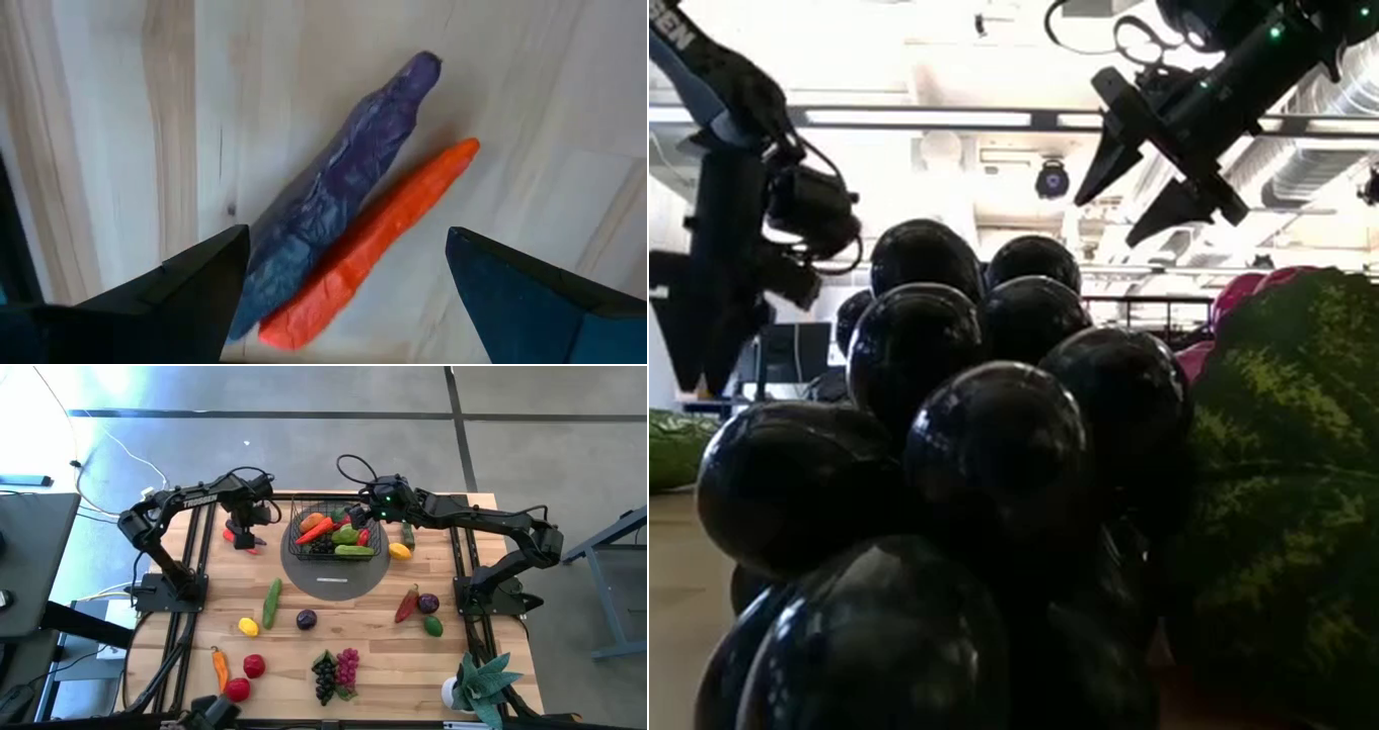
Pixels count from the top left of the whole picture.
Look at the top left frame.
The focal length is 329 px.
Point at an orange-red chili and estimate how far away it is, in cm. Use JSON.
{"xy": [379, 242], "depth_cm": 15.1}
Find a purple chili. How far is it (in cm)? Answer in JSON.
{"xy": [338, 187], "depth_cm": 13.4}
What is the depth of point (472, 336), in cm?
20.7
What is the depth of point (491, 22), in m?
0.131
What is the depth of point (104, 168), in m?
0.158
